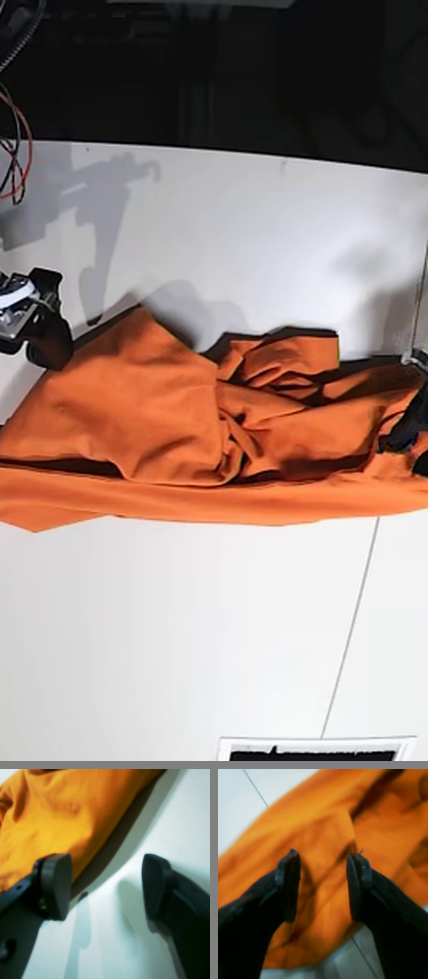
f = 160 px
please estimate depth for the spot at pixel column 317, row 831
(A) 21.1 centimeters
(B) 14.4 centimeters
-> (B)
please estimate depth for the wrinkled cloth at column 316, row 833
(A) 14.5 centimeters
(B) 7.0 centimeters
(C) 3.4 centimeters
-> (A)
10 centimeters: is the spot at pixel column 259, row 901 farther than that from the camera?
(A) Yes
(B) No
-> (B)
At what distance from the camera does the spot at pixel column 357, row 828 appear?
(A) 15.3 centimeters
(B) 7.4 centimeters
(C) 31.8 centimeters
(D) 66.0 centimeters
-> (A)
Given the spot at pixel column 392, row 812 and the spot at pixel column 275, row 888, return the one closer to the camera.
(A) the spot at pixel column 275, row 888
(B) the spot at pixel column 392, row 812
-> (A)
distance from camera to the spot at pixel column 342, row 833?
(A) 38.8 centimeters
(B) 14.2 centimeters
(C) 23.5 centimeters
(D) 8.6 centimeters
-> (B)
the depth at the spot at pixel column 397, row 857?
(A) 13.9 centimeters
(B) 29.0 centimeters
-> (A)
